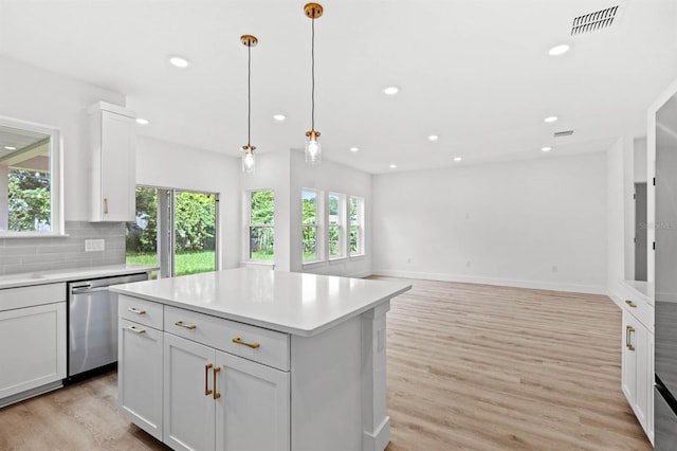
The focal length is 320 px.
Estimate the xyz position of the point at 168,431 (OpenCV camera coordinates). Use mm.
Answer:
(-913, 1107, 1736)

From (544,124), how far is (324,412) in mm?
4689

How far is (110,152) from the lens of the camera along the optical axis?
10.2 ft

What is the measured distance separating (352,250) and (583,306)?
457 centimetres

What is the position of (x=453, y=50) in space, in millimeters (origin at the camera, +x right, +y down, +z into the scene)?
(912, -1392, 2566)

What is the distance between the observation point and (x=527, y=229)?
6719 mm

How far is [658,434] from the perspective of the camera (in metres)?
1.12

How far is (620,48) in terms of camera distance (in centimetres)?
251

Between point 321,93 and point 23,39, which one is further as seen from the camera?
point 321,93

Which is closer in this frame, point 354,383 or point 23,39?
point 354,383

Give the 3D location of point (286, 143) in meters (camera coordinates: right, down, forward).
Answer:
(-0.87, -1.36, 5.35)

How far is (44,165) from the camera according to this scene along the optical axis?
115 inches

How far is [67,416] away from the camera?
219 centimetres

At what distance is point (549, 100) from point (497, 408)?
321 centimetres

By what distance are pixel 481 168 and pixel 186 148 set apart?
236 inches

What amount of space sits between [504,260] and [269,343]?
679 cm

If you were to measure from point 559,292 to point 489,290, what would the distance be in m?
1.26

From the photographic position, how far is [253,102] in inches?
143

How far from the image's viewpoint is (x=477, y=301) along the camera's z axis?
5.54 m

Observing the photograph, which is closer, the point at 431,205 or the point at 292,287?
the point at 292,287

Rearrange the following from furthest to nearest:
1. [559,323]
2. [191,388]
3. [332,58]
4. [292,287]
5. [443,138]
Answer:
[443,138]
[559,323]
[332,58]
[292,287]
[191,388]

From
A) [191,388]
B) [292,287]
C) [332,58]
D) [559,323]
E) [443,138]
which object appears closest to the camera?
[191,388]

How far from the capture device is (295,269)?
18.9 feet
